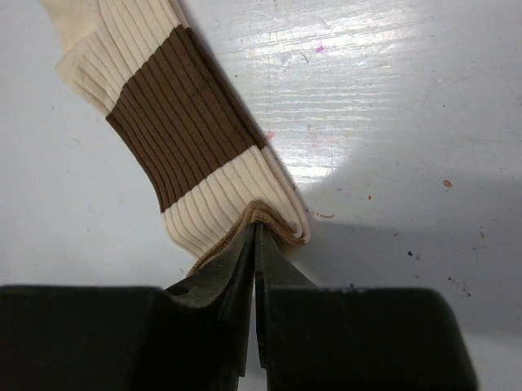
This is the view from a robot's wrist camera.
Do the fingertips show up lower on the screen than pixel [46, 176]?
yes
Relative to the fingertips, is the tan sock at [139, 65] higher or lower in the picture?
higher
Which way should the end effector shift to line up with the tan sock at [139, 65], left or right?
left
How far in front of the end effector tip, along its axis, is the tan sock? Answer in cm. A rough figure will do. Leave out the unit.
7
